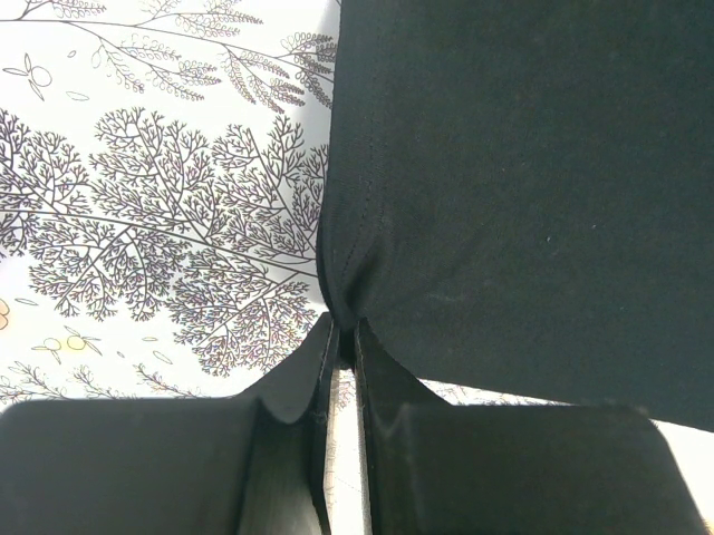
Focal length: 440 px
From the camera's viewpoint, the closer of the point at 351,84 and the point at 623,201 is the point at 351,84.
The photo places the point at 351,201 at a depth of fifteen centimetres.
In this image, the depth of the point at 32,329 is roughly seventeen centimetres.
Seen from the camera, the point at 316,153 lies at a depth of fifteen centimetres.
